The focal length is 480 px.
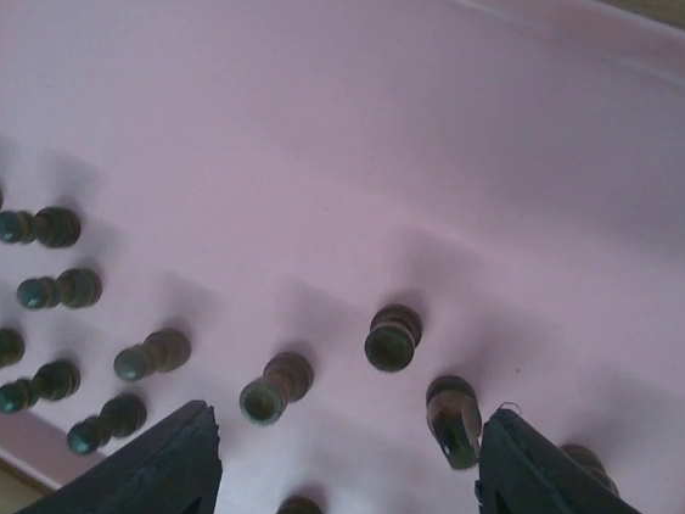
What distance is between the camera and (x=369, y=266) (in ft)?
0.526

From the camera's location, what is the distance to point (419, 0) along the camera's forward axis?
0.152m

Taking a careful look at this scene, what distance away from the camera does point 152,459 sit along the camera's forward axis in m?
0.066

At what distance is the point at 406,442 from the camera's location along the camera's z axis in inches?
6.34

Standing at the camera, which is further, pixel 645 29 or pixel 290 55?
pixel 290 55

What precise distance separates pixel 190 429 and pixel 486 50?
13.7cm

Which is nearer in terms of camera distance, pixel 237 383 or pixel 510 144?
pixel 510 144

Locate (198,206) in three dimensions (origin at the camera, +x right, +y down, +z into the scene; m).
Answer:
(-0.051, -0.018, 0.171)

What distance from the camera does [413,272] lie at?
0.158 m

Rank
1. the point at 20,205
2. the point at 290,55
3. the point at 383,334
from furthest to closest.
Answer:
1. the point at 20,205
2. the point at 290,55
3. the point at 383,334

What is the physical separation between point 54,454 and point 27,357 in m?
0.039

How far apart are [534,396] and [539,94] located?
9.6 cm

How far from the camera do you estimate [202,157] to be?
17.0 cm

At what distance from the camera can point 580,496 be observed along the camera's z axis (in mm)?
59

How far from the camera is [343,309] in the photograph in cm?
16.3

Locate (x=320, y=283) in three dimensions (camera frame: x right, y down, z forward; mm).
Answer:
(-7, 9, 164)

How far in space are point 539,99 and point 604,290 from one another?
0.206ft

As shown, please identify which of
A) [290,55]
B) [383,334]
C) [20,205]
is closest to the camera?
[383,334]

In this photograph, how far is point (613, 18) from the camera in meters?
0.136

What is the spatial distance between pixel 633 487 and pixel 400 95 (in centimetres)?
14.6

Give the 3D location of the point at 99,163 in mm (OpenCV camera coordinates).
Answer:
(-91, -35, 178)
